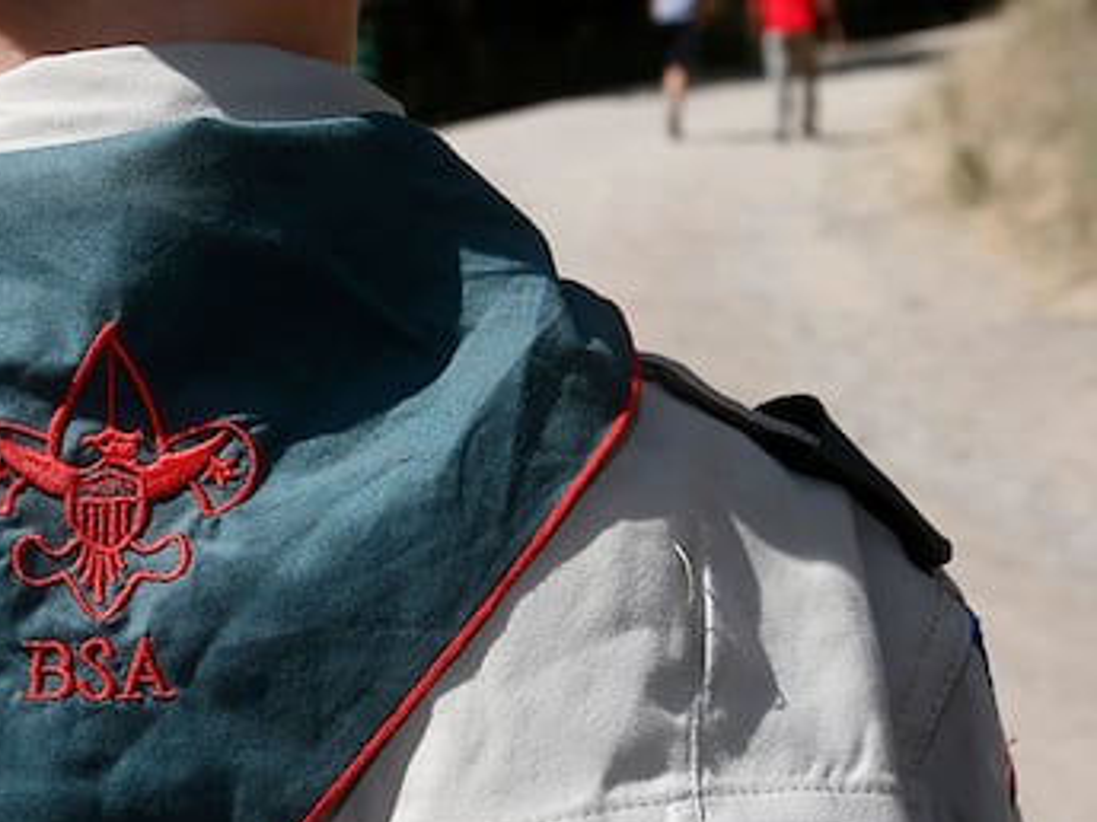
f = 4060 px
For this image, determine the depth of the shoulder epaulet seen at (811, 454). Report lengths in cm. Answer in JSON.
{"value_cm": 113.3}
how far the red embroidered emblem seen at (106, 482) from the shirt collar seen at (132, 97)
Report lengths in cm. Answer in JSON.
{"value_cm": 10.9}
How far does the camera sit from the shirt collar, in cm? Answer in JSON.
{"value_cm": 114.1}
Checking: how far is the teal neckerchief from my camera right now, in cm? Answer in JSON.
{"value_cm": 112.9}
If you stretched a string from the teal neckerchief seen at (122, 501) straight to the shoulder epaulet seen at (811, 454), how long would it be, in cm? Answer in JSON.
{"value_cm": 19.3}
